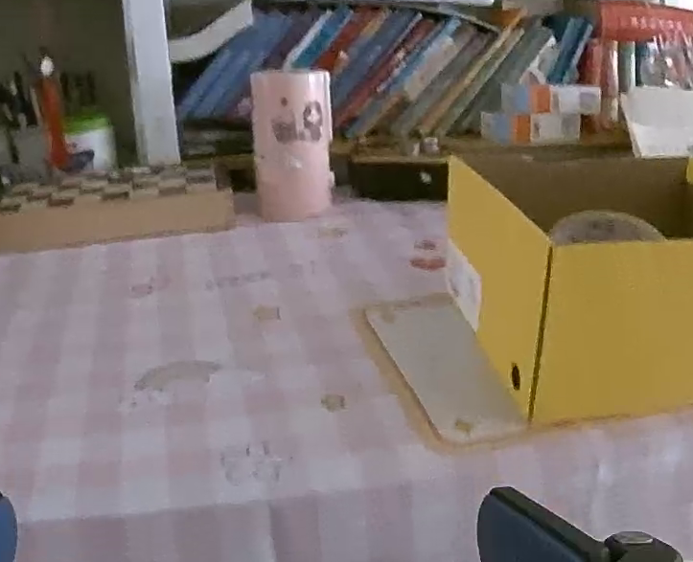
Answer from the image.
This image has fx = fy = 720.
Can you measure pixel (560, 455) to the checkered board box @ (103, 213) in inches? Return JSON.
=> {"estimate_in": 21.7}
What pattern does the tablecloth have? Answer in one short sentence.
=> It has a pink and white check pattern with small printed pictures, including a rainbow.
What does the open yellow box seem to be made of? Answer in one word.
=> Cardboard
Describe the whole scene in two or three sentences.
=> A table covered with a cloth holds an open yellow box with a round object inside, a pink cylindrical container and a flat box with a checkered top. Behind them, a row of leaning books fills a shelf, with some small boxes to the right. Dark gripper parts show at the bottom edge of the view.
How far is the checkered board box @ (103, 213) from me, looking through this camera in inches? Return JSON.
=> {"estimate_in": 29.6}
Any idea how far pixel (261, 243) is from pixel (13, 427) in inches? Return JSON.
=> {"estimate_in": 14.6}
